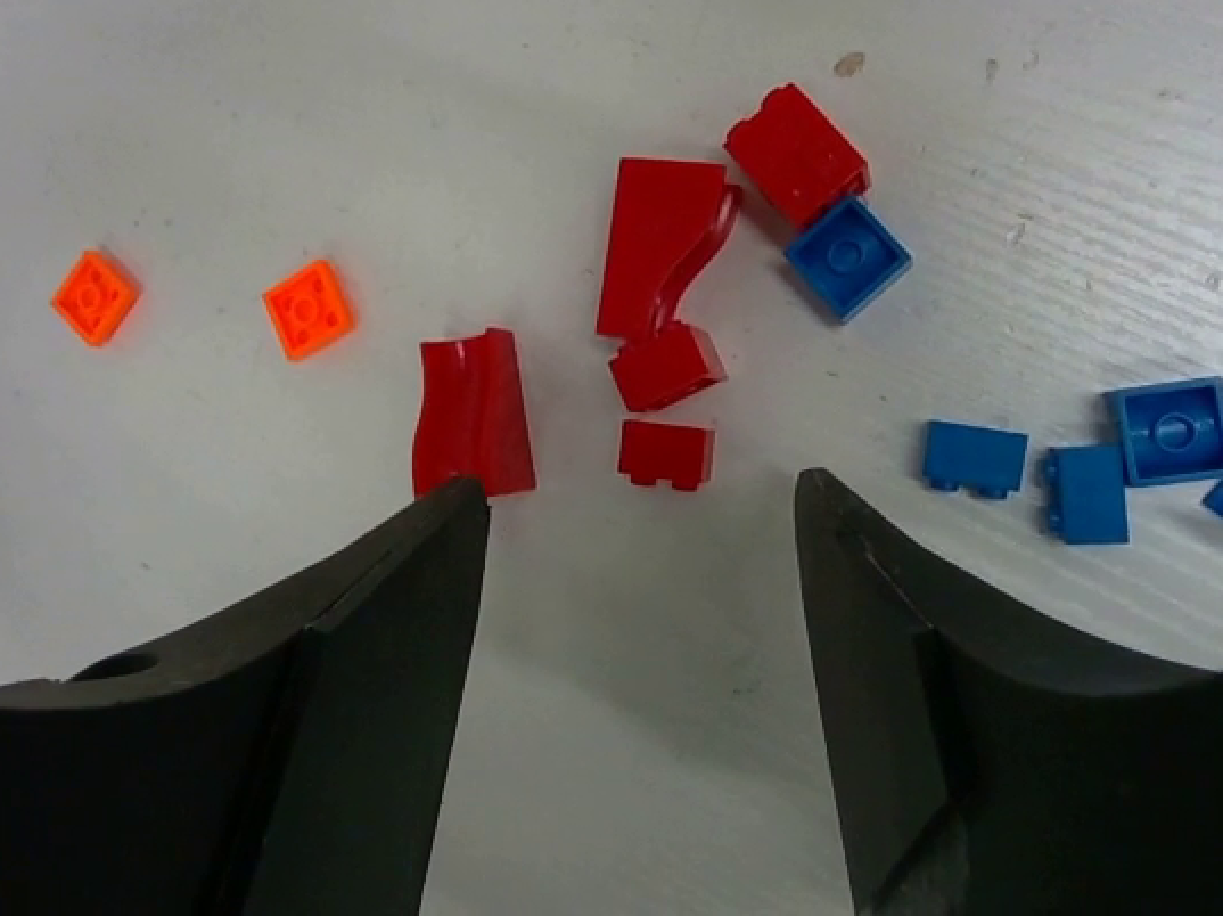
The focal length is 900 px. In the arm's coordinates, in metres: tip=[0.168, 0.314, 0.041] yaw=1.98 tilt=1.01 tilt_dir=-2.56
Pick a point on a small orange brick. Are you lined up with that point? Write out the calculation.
Small orange brick: pixel (310, 311)
Spot straight below the gripper: (665, 490)
Error right in the picture ~ -0.077 m
Error up in the picture ~ 0.038 m
Picture right, in the arm's axes = (cos(yaw), sin(yaw)) = (cos(1.98), sin(1.98)) = (-0.398, 0.917)
Picture up, in the arm's axes = (-sin(yaw), cos(yaw)) = (-0.917, -0.398)
Move = error right * picture right + error up * picture up = -0.077 * (-0.398, 0.917) + 0.038 * (-0.917, -0.398) = (-0.004, -0.086) m
New position = tip + move = (0.168, 0.314) + (-0.004, -0.086) = (0.164, 0.228) m
Distance to move = sqrt((-0.004)**2 + (-0.086)**2) = 0.086 m
Lined up (within 0.02 m)? 0.086 >= 0.02, so no
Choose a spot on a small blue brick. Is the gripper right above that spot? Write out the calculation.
Small blue brick: pixel (846, 256)
Spot straight below the gripper: (665, 490)
Error right in the picture ~ 0.034 m
Error up in the picture ~ 0.040 m
Picture right, in the arm's axes = (cos(yaw), sin(yaw)) = (cos(1.98), sin(1.98)) = (-0.398, 0.917)
Picture up, in the arm's axes = (-sin(yaw), cos(yaw)) = (-0.917, -0.398)
Move = error right * picture right + error up * picture up = 0.034 * (-0.398, 0.917) + 0.040 * (-0.917, -0.398) = (-0.050, 0.015) m
New position = tip + move = (0.168, 0.314) + (-0.050, 0.015) = (0.118, 0.329) m
Distance to move = sqrt((-0.050)**2 + 0.015**2) = 0.052 m
Lined up (within 0.02 m)? 0.052 >= 0.02, so no
